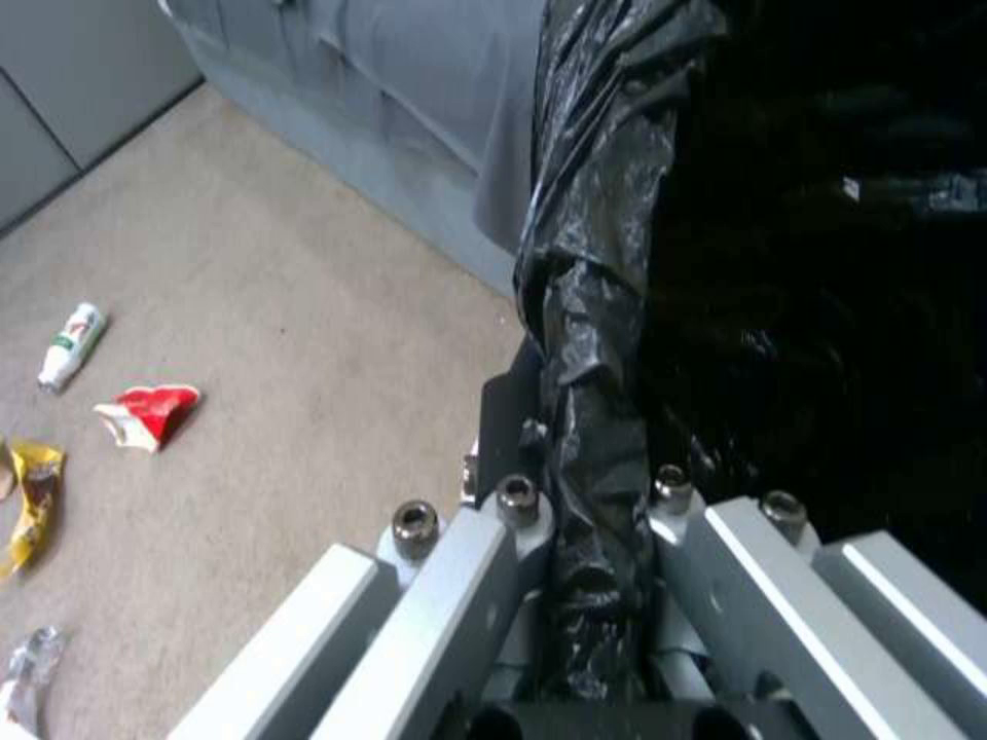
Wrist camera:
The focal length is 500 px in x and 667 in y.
Is the red wrapper at <149, 413> more than 0.14m in width? Write 1 for yes and 0 for no.
0
Is the red wrapper at <149, 413> or is the red-green label the farther one from the camera?
The red-green label
Along whichever side is longest, how long is the red wrapper at <149, 413>? Use metres.
0.14m
